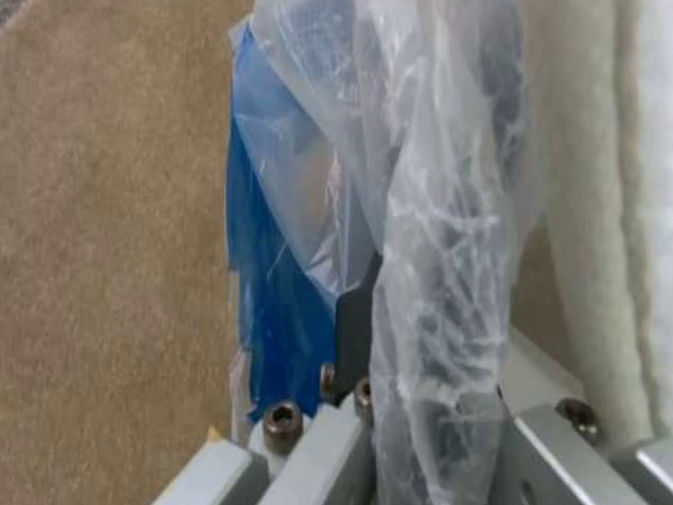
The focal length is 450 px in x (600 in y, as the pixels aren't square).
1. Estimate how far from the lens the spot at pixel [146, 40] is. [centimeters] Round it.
I'd estimate 60 cm.
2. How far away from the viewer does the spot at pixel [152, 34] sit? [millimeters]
The depth is 609 mm.
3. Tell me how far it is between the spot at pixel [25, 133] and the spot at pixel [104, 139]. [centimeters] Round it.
I get 8 cm.
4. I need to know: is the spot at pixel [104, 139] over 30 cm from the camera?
Yes
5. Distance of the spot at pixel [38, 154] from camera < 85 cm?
Yes
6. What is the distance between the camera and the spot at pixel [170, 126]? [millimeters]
That's 570 mm.
